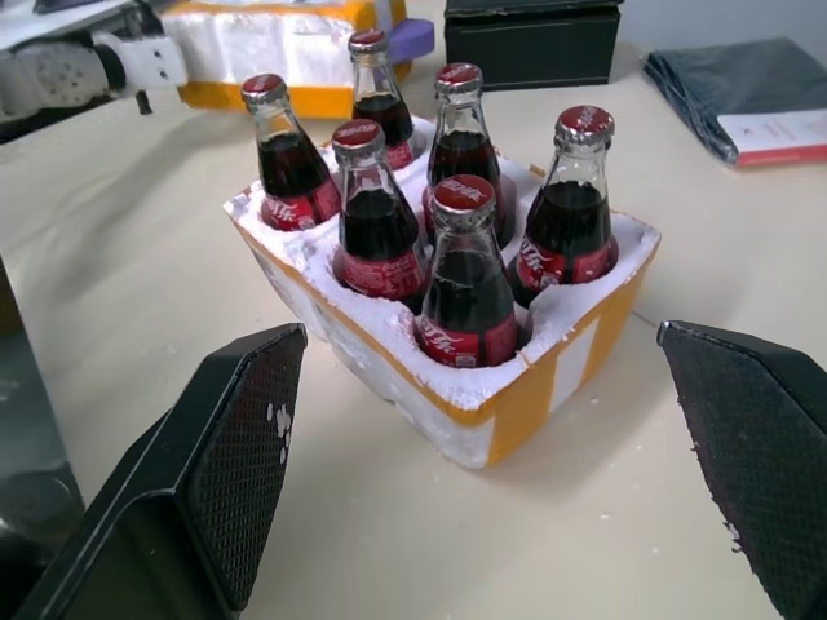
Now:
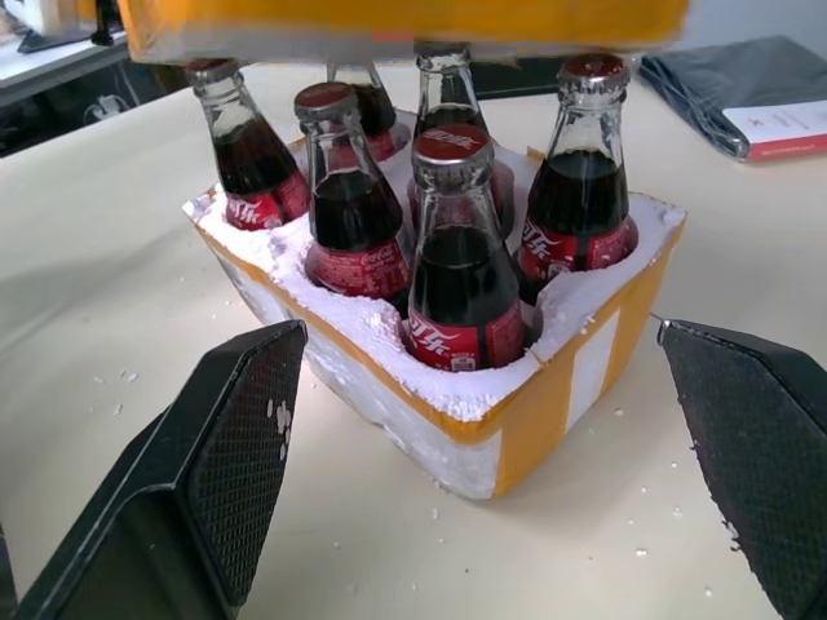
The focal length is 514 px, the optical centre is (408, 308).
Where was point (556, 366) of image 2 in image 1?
[541, 366]
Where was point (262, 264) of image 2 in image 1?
[297, 264]
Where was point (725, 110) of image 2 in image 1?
[719, 117]
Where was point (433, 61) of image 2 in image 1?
[450, 97]
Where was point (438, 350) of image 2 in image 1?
[445, 349]
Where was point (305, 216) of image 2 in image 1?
[335, 219]
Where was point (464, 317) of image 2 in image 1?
[468, 325]
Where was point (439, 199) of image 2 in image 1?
[452, 237]
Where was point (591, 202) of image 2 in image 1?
[578, 228]
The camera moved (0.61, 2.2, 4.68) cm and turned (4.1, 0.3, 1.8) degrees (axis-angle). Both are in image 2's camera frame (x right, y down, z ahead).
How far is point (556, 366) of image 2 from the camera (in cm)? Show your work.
Same point in image 1: (541, 366)
Lens distortion: small
With the camera's turn undone = (541, 366) rotated by (-4.1, -0.3, -1.8) degrees = (542, 399)
Parallax in y = 399 − 366 = 33 px
Pixels from centre = 399 − 308 = 91 px
Depth = (focal length × move down − pixels from centre × move ahead) ÷ parallax = (514 × 2.2 − 91 × 4.68) ÷ 33 = (1130.8 − 425.88) ÷ 33 = 704.92 ÷ 33 = 21.4 cm
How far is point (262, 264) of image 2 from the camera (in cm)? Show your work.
Same point in image 1: (297, 264)
Lens distortion: small
With the camera's turn undone = (297, 264) rotated by (-4.1, -0.3, -1.8) degrees = (294, 304)
Parallax in y = 304 − 264 = 40 px
Pixels from centre = 304 − 308 = -4 px
Depth = (focal length × move down − pixels from centre × move ahead) ÷ parallax = (514 × 2.2 − (-4) × 4.68) ÷ 40 = (1130.8 − (-18.72)) ÷ 40 = 1149.52 ÷ 40 = 28.7 cm
